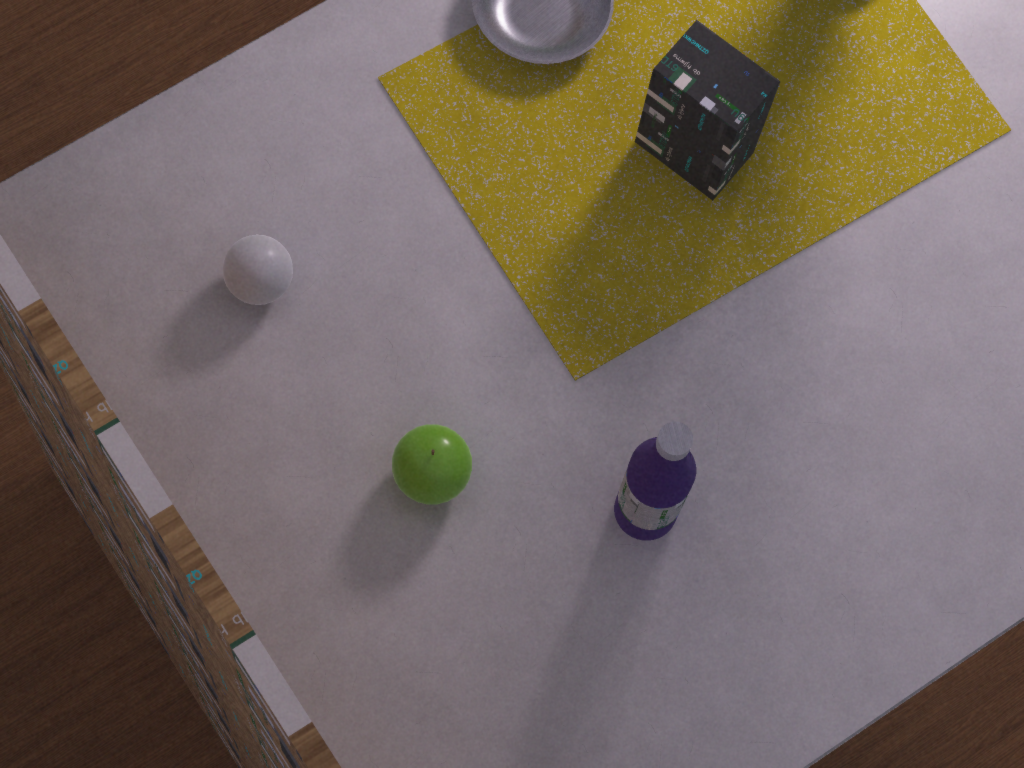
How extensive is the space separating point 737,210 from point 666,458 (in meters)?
0.398

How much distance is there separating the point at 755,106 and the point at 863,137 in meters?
0.218

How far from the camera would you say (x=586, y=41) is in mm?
2281

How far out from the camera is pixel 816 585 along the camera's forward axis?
2138mm

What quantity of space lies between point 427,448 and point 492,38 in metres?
0.445

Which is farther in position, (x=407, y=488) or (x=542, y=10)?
(x=542, y=10)

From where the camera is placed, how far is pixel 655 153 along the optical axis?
7.399 feet

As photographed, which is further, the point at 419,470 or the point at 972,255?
the point at 972,255

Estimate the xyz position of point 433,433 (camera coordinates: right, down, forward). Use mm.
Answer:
(-72, 46, 2097)

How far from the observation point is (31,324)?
5.680ft

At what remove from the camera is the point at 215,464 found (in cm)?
214.3

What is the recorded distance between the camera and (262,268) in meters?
2.138

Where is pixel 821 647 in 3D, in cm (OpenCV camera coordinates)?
(28.8, 24.5, 211.9)

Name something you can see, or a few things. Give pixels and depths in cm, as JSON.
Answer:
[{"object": "box", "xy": [705, 109], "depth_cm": 210.6}]

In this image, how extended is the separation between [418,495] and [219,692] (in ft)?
1.039

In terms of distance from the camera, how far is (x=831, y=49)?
231.2 centimetres

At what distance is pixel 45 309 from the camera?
173.6cm
